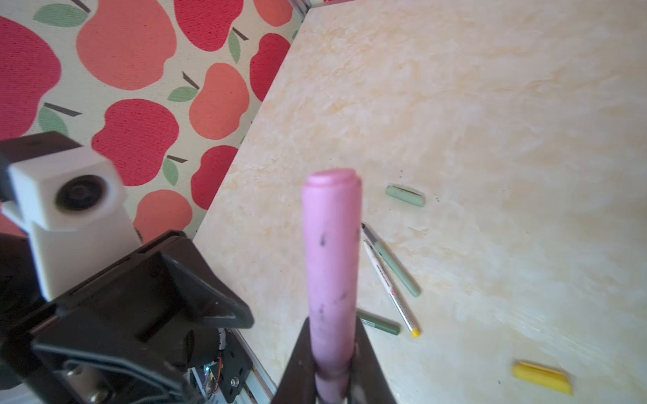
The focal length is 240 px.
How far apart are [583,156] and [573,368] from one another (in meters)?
0.199

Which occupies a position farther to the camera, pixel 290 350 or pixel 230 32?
pixel 230 32

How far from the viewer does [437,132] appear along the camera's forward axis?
1.133ft

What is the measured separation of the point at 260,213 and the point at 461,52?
45.6 cm

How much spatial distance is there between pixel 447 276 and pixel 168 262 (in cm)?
29.0

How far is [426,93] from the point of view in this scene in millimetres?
372

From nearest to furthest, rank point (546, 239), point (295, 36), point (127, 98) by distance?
point (546, 239) < point (127, 98) < point (295, 36)

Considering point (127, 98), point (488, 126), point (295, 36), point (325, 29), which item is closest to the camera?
point (488, 126)

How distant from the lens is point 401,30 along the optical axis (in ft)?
1.434

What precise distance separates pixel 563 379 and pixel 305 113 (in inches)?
20.73

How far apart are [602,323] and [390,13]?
541 mm

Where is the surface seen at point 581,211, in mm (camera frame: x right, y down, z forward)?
(266, 9, 236)

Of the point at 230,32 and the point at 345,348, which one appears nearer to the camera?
the point at 345,348

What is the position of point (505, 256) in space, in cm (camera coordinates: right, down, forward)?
(20.5, 5.7, 26.3)

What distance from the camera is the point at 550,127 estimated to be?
0.881 feet

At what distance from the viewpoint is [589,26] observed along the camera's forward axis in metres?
0.271

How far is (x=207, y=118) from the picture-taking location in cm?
61.9

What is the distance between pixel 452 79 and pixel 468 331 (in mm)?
326

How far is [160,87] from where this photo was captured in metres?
0.531

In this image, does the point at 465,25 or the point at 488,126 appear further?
the point at 465,25

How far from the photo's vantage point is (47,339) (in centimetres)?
12.2

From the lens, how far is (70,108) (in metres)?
0.451

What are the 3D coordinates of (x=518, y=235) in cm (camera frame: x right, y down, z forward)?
(21.9, 3.5, 26.1)
